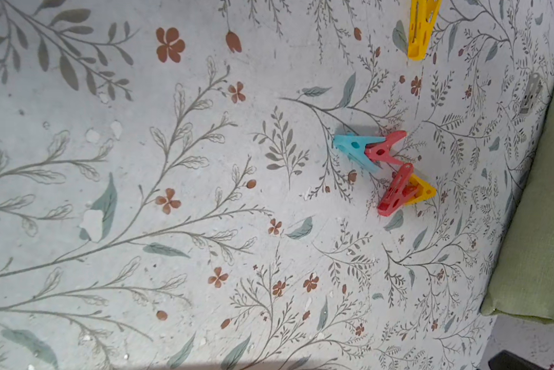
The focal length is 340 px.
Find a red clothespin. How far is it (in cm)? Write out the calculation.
Location: (403, 192)
Opposite edges: (388, 215), (413, 171)
Apparent size = √((413 - 388)² + (215 - 171)²) = 51 px
Real size ≈ 4.9 cm
Depth = focal length · real size / apparent size = 340 · 4.9 / 51 = 32.7 cm
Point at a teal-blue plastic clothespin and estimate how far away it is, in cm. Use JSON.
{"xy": [351, 144], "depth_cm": 27.5}
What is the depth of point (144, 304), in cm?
20.8
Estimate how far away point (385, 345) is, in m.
0.415
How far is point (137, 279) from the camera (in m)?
0.203
